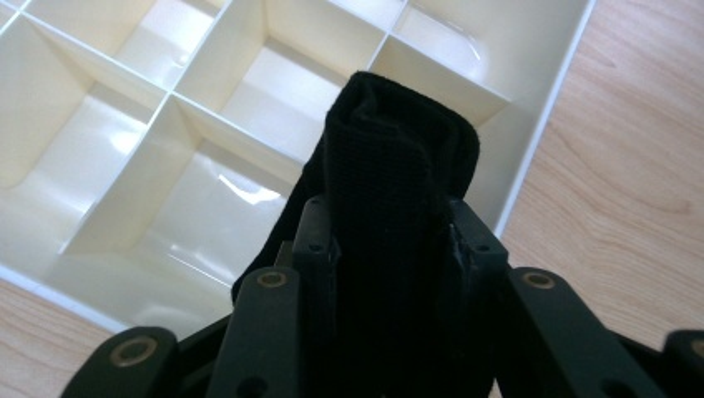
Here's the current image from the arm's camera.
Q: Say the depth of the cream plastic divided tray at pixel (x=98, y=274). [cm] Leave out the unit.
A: 11.7
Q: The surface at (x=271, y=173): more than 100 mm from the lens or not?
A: yes
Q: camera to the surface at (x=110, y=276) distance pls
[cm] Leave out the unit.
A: 12.3
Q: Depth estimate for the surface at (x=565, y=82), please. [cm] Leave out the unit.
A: 21.2
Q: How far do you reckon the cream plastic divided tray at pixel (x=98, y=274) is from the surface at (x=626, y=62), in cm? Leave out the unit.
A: 29.5
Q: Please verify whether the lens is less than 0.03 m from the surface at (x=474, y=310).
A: no
